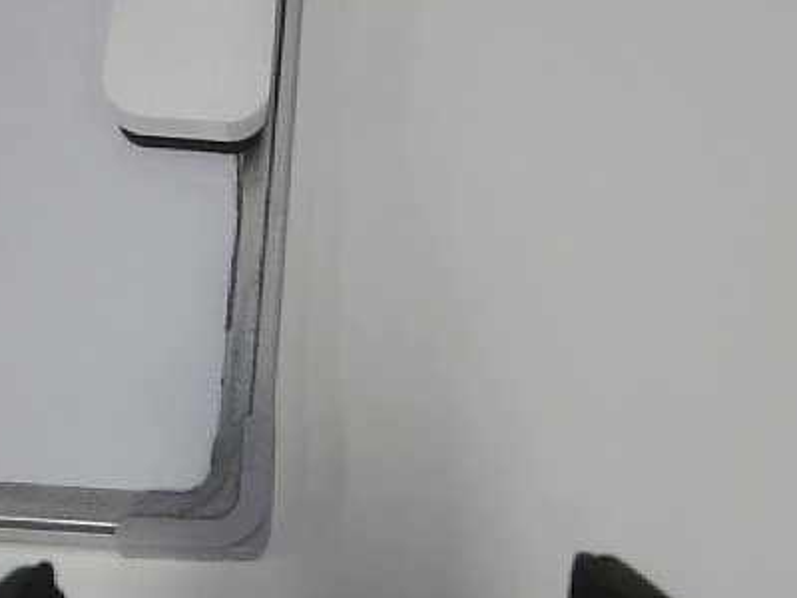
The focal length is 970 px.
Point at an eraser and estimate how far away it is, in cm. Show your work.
Position in the image: (194, 56)
Edges: (102, 61), (273, 61)
Span in pixels = 273 - 102 = 171 px
True span: about 6.4 cm
Distance from the camera = focal length * true span / span in pixels = 970 * 6.4 / 171 = 36.3 cm
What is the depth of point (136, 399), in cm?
33.6
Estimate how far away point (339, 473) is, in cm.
33.9
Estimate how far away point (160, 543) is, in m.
0.310
